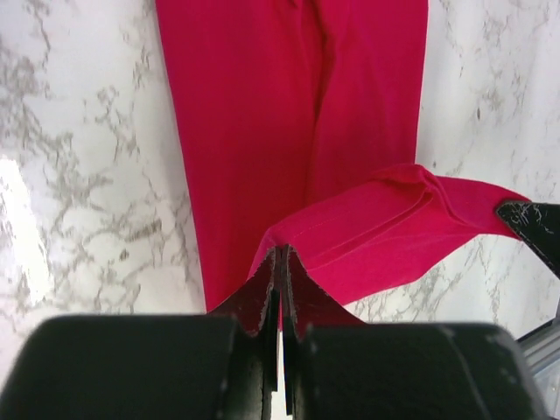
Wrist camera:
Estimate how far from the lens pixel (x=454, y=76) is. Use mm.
Roughly 338 mm
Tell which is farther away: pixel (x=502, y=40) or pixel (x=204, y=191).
Pixel (x=502, y=40)
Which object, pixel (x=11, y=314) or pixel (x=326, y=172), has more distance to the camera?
Pixel (x=326, y=172)
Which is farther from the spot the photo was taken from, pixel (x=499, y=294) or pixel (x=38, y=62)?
Pixel (x=499, y=294)
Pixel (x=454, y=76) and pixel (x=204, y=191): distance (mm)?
Roughly 273 mm
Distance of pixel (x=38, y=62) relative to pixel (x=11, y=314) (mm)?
Roughly 152 mm
